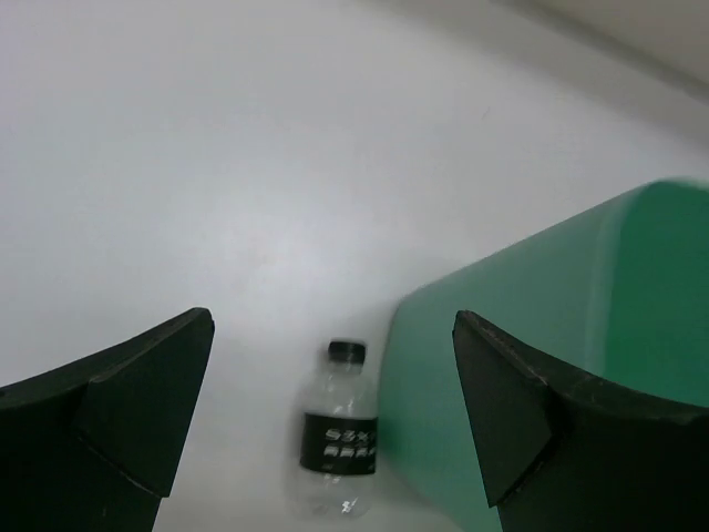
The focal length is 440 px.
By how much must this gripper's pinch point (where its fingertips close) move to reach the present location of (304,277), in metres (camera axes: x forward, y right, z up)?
(0.269, -0.035, 0.010)

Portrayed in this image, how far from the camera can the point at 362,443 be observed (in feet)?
1.124

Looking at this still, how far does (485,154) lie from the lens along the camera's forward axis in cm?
51.5

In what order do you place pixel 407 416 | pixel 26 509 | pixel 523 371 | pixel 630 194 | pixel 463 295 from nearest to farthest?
pixel 26 509, pixel 523 371, pixel 630 194, pixel 463 295, pixel 407 416

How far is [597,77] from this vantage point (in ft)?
1.966

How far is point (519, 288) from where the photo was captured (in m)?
0.234

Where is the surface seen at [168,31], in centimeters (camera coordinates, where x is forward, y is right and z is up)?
(43.6, -18.0, 24.2)

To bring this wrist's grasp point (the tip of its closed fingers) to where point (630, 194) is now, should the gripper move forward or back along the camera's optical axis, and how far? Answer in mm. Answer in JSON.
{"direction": "forward", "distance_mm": 56}

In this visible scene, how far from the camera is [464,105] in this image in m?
0.523

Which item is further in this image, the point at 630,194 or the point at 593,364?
the point at 630,194

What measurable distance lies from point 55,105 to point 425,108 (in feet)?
1.234

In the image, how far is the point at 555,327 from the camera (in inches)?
7.85

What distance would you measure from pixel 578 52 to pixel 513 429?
2.129 feet

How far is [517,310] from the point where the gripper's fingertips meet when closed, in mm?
125

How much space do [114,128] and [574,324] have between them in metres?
0.408

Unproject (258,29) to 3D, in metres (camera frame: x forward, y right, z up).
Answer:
(0.466, -0.095, 0.260)

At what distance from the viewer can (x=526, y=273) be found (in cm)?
23.1

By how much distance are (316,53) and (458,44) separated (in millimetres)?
190

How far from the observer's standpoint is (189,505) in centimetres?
34.9

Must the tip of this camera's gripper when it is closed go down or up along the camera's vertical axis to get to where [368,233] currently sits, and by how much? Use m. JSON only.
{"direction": "up", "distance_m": 0.055}

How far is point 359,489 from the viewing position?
35.0 cm

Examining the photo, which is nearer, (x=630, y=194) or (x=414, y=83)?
(x=630, y=194)

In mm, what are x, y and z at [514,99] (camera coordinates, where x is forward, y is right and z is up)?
(549, 214, 218)

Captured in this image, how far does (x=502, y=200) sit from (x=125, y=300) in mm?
410

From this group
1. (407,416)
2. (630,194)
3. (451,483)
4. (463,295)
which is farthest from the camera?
(407,416)

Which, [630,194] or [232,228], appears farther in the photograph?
[232,228]
